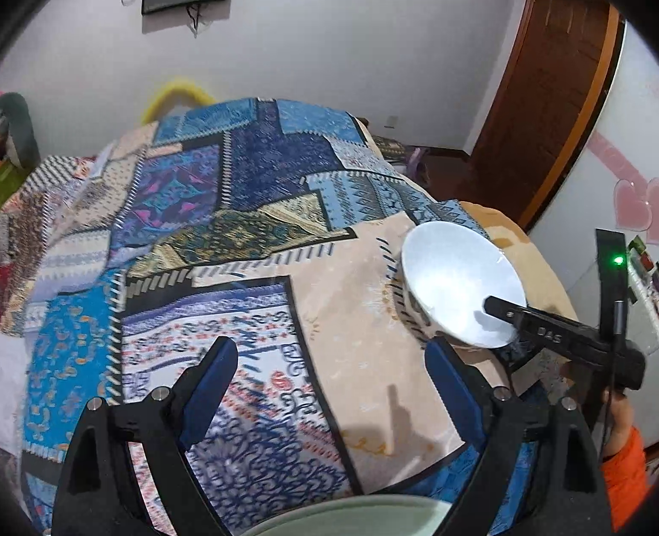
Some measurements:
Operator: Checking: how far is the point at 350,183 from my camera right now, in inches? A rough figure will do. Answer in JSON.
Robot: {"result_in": 16}
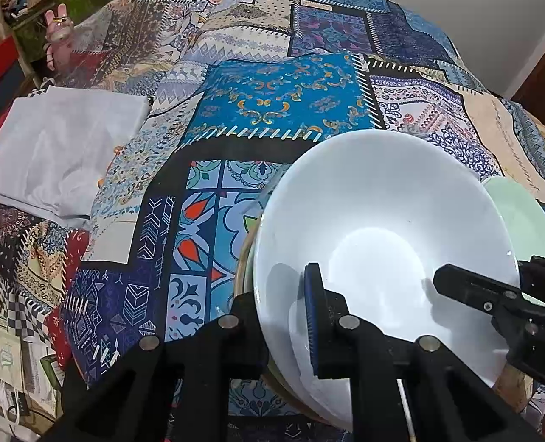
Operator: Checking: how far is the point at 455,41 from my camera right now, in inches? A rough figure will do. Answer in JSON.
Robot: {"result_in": 45}
